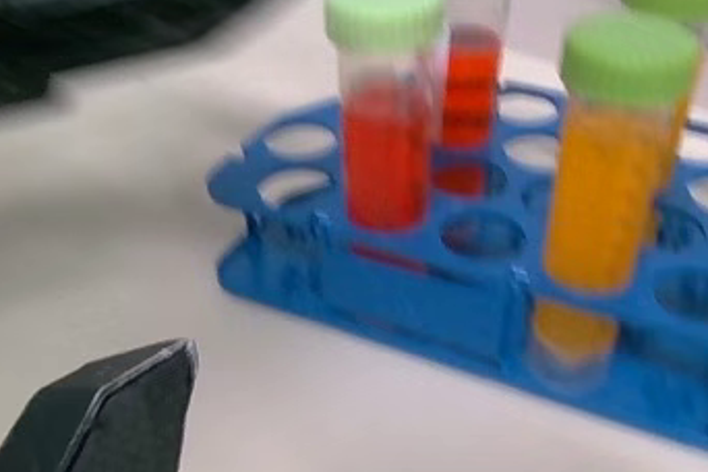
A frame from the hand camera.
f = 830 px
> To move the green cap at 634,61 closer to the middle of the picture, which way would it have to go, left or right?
left
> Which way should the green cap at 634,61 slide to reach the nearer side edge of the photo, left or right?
right
